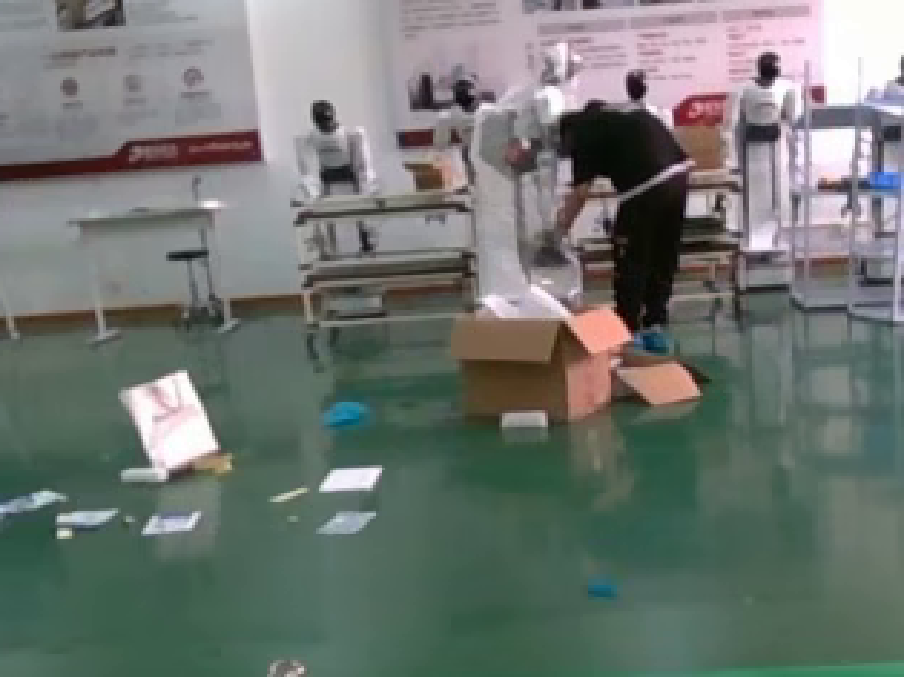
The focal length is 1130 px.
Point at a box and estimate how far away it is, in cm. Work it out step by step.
Position in the image: (526, 362)
Edge pixels: (464, 369), (610, 363)
Span in pixels = sqrt((610 - 464)^2 + (369 - 363)^2) = 146 px
Physical span ≈ 62.2 cm
Depth = focal length * physical span / span in pixels = 1130 * 62.2 / 146 = 481.4 cm
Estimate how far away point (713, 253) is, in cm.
680.5
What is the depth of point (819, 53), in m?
6.07
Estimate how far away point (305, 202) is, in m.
6.46
